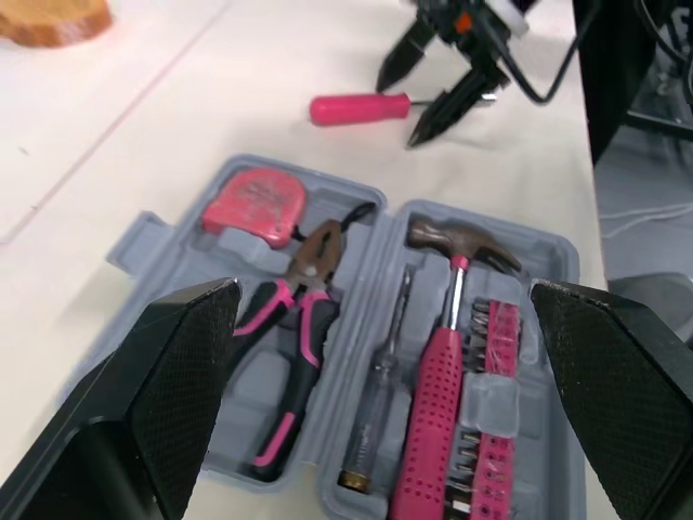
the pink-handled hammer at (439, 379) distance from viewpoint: 0.222 m
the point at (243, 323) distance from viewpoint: 0.231 m
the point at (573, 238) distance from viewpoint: 0.305 m
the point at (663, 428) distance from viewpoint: 0.061 m
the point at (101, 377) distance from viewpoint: 0.059 m
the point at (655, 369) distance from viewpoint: 0.062 m
